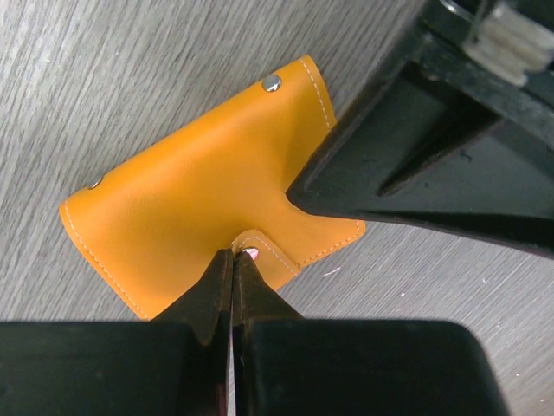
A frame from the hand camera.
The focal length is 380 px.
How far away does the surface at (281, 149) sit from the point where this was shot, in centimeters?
14
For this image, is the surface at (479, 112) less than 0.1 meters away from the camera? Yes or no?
yes
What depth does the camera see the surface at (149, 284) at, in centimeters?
14
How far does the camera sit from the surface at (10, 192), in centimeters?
13
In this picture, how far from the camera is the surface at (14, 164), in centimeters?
13
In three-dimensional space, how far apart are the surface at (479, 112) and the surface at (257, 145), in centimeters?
7
